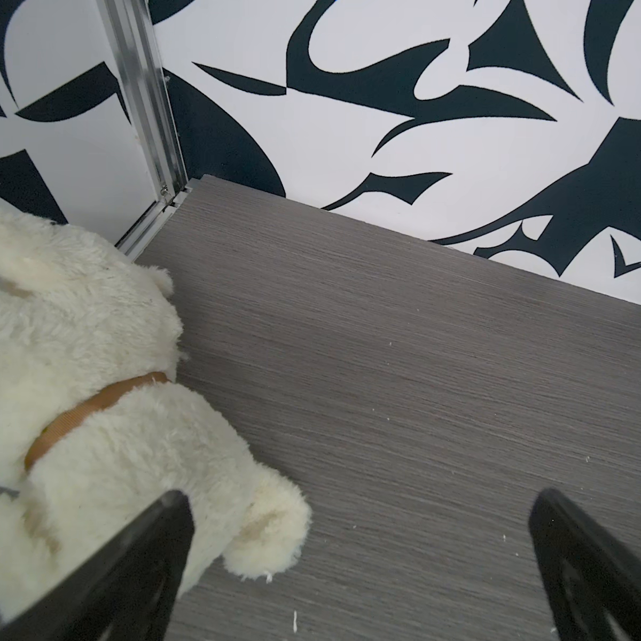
Distance, please: fingertips to the white plush toy at 19,350. Give it in meters.
Answer:
0.202 m
